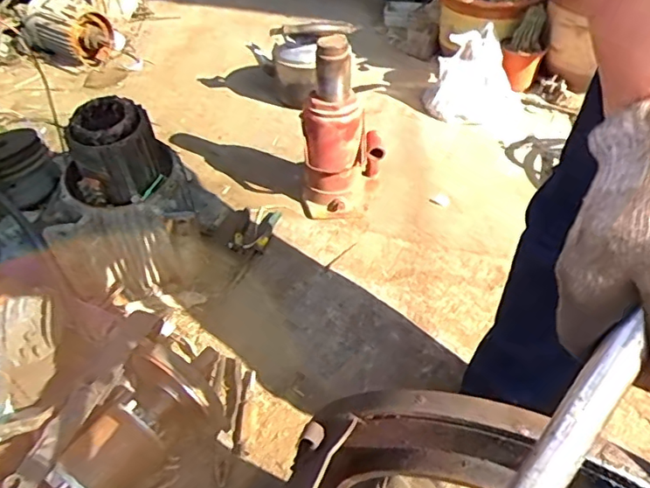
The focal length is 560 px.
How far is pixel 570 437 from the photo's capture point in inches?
10.40

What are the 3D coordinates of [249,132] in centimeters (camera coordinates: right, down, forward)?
(-20.2, -29.8, 148.5)

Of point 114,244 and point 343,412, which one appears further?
point 114,244

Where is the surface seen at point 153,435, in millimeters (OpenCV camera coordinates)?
(-229, 255, 741)

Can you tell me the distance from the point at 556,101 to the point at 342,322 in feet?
3.13

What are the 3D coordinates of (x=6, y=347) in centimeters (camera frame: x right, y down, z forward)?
(-46.3, 15.1, 80.8)

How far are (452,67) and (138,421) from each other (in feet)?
3.83

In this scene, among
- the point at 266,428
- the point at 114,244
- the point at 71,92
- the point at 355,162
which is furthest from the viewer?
the point at 71,92

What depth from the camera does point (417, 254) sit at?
1100mm

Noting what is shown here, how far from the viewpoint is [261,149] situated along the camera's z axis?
143.0 centimetres

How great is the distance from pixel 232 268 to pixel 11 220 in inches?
16.81

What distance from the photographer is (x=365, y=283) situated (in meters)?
1.05

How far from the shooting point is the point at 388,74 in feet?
5.69

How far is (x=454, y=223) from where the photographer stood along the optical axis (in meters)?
1.16

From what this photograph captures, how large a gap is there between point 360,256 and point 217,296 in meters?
0.29

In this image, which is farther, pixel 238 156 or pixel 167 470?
pixel 238 156

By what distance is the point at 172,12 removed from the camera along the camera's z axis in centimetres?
227.5

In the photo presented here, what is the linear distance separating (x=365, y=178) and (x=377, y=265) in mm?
209

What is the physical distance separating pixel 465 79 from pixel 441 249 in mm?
583

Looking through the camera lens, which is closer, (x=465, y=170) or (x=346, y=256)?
(x=346, y=256)

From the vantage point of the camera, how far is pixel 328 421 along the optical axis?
453 millimetres

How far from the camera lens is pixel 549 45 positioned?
152.4 centimetres

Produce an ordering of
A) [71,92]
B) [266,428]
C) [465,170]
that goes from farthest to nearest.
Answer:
[71,92]
[465,170]
[266,428]
